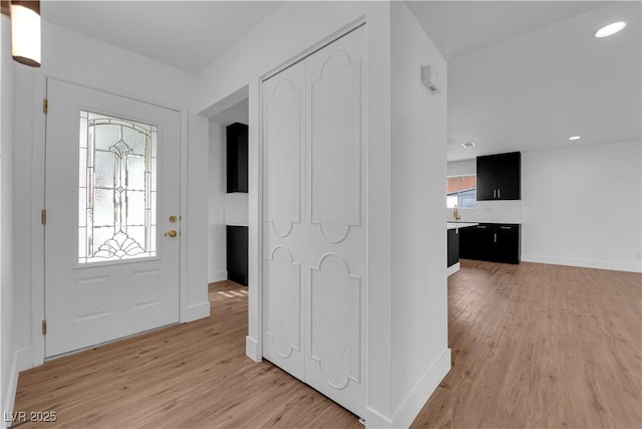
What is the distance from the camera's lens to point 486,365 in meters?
2.12

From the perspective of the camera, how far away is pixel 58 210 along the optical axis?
2.20m

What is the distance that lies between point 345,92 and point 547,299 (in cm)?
413

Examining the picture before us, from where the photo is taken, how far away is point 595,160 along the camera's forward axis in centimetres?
581

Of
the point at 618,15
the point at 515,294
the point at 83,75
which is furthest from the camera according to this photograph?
the point at 515,294

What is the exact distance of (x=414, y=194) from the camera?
1.62 meters

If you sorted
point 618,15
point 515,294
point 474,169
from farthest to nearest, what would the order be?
point 474,169 → point 515,294 → point 618,15

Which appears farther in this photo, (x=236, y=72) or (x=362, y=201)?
(x=236, y=72)

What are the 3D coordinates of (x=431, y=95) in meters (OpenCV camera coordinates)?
(0.75, -0.80, 1.84)

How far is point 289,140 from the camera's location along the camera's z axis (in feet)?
6.49

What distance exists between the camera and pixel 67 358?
222cm

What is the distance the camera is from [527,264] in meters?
6.33

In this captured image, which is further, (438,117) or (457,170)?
(457,170)

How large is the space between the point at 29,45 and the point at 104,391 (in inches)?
78.8

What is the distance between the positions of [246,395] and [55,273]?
186 centimetres

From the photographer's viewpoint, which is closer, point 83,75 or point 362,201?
point 362,201

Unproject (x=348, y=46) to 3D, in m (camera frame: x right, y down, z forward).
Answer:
(0.16, -0.99, 1.61)

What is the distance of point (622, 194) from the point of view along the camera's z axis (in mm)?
5551

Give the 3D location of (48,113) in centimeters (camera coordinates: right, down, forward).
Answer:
(-219, -81, 218)

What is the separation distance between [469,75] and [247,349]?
3442 millimetres

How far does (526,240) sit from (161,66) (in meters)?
8.06

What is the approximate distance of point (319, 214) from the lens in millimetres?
1760

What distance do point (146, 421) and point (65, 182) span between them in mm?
1948
